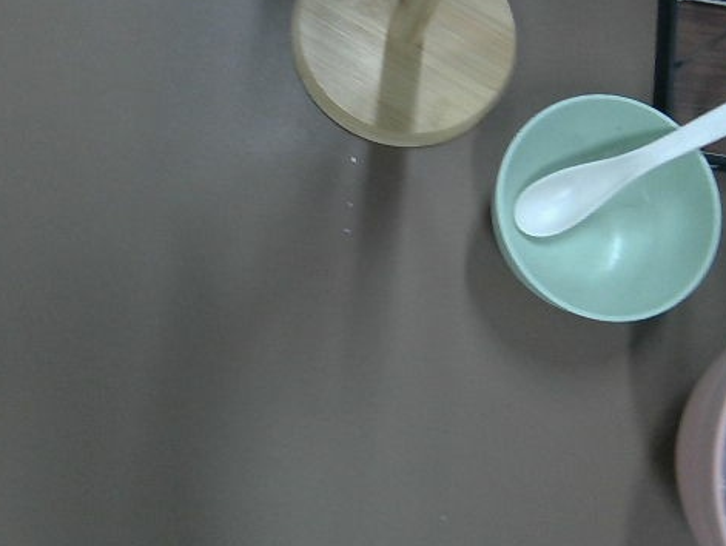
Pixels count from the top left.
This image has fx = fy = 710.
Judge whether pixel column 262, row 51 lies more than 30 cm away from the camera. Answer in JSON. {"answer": true}
